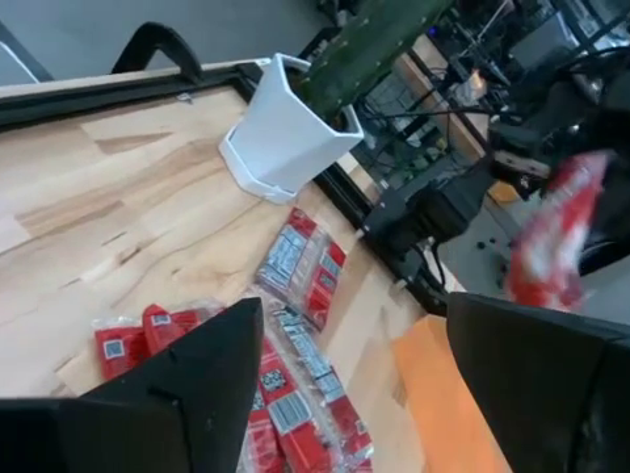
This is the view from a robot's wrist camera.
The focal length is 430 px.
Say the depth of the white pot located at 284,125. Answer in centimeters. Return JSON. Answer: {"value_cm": 50.4}
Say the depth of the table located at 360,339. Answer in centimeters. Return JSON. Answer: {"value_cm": 55.3}
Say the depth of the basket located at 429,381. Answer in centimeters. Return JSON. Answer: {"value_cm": 53.1}
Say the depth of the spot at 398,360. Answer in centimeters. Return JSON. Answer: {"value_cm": 57.6}
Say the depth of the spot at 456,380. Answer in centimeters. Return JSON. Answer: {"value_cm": 50.5}
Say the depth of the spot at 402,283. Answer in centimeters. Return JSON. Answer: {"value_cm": 69.3}
